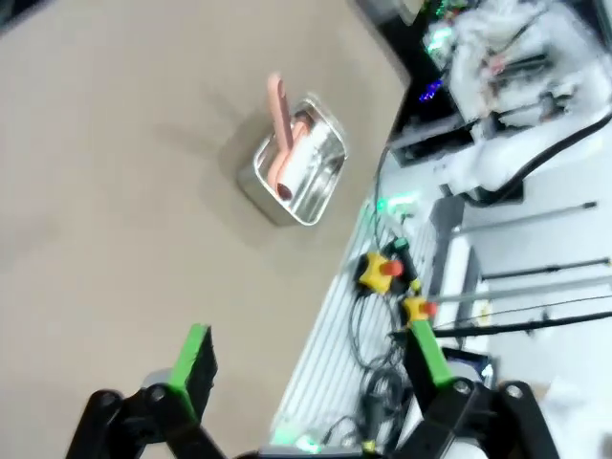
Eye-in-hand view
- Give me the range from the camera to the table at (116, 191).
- 34 cm.
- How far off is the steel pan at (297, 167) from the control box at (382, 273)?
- 42 cm.
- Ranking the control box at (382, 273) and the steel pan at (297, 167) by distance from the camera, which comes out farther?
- The control box.
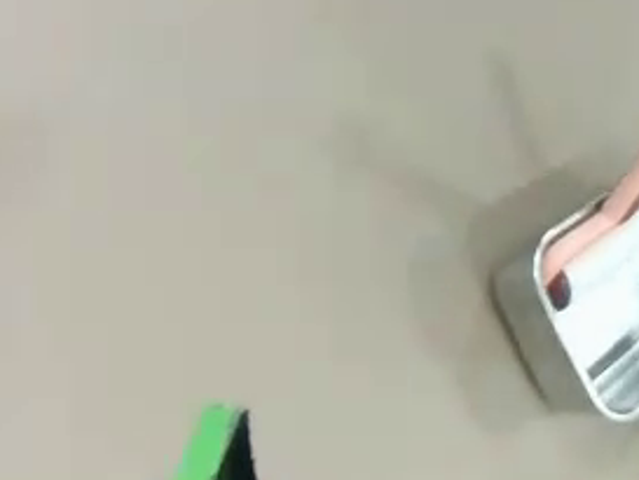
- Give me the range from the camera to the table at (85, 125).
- 43 cm.
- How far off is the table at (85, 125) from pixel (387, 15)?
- 21 cm.
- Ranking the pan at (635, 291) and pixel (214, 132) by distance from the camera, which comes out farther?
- The pan at (635, 291).
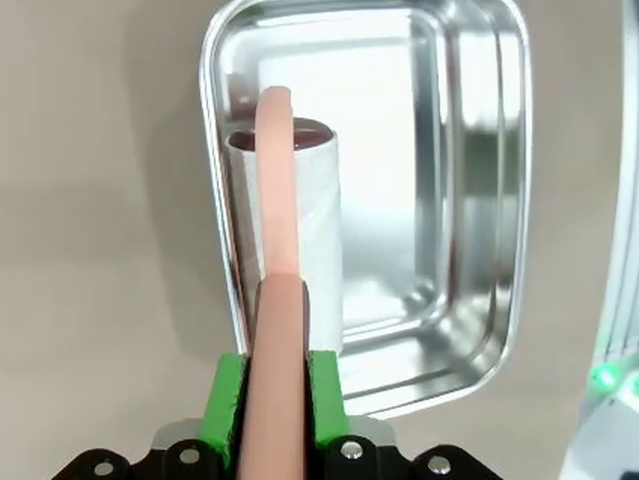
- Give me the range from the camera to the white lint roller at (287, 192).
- 17 cm.
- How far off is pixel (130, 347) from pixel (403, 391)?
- 13 cm.
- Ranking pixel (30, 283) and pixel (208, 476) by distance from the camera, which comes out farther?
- Pixel (30, 283).
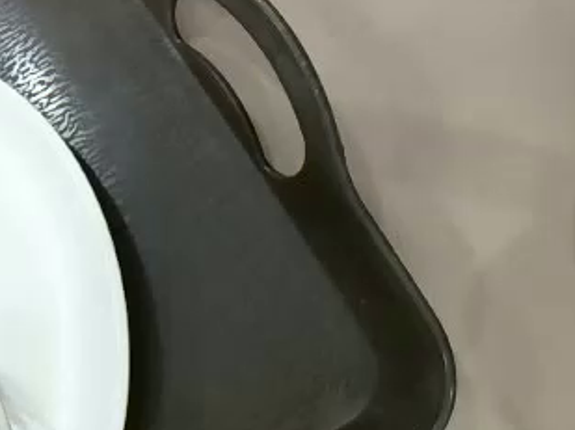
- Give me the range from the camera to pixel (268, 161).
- 25 cm.
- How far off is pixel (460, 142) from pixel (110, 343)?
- 15 cm.
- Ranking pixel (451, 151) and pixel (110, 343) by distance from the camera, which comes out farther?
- Pixel (451, 151).
